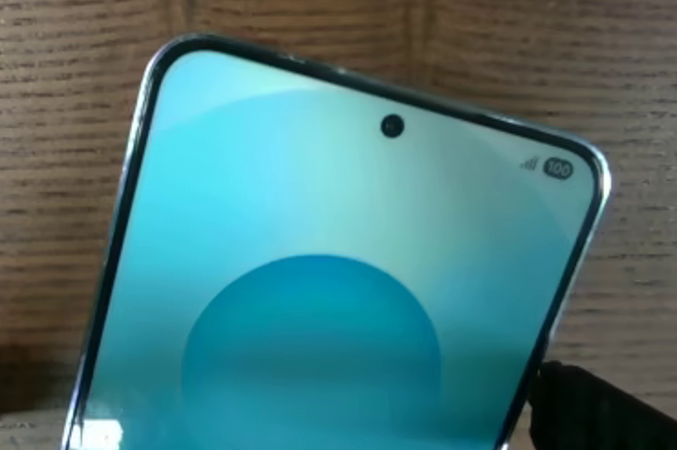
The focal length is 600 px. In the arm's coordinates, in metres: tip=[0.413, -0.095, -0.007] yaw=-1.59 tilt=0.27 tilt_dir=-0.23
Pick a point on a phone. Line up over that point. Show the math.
Phone: pixel (355, 218)
Where the gripper would land: (263, 383)
Offset right in the image ≈ 0.014 m
Offset up in the image ≈ 0.028 m
Image right, in the arm's axes = (cos(yaw), sin(yaw)) = (cos(-1.59), sin(-1.59)) = (-0.019, -1.000)
Image up, in the arm's axes = (-sin(yaw), cos(yaw)) = (1.000, -0.019)
Move = offset right × image right + offset up × image up = 0.014 × (-0.019, -1.000) + 0.028 × (1.000, -0.019) = (0.028, -0.015) m
New position = tip + move = (0.413, -0.095) + (0.028, -0.015) = (0.441, -0.110) m
Length of the move = √(0.028² + (-0.015)²) = 0.032 m
Already lined up (within 0.02 m)? 0.032 ≥ 0.02, so no
